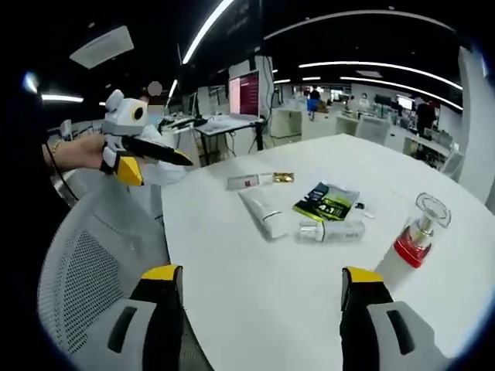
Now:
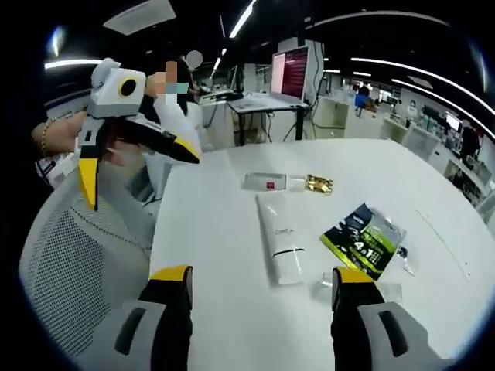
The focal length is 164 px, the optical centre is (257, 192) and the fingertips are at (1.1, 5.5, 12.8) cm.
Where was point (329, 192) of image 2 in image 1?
[291, 180]
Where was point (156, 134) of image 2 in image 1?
[159, 147]
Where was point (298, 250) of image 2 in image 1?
[278, 212]
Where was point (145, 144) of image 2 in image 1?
[150, 155]
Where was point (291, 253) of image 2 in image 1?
[274, 215]
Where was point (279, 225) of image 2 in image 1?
[261, 205]
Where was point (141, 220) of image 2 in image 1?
[153, 227]
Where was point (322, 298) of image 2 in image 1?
[304, 241]
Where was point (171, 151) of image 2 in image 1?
[172, 158]
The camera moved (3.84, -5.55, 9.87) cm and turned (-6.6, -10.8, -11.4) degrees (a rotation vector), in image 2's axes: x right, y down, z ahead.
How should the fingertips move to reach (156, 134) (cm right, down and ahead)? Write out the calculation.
In image 1: (159, 147)
Lens distortion: too large to triangulate
Depth by eye ≈ 18.2 cm
Right of the camera ≈ -13.8 cm
Down from the camera ≈ -8.0 cm
From the fingertips = (right, down, depth) − fingertips = (-13.8, -8.0, 18.2) − (1.1, 5.5, 12.8) = (-14.9, -13.5, 5.4) cm
Would the fingertips close on that exact spot? no
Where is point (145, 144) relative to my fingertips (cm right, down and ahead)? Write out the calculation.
In image 1: (150, 155)
Lens distortion: too large to triangulate
Depth by eye ≈ 18.0 cm
Right of the camera ≈ -15.6 cm
Down from the camera ≈ -6.7 cm
From the fingertips = (right, down, depth) − fingertips = (-15.6, -6.7, 18.0) − (1.1, 5.5, 12.8) = (-16.7, -12.2, 5.2) cm
Would the fingertips close on that exact spot? no
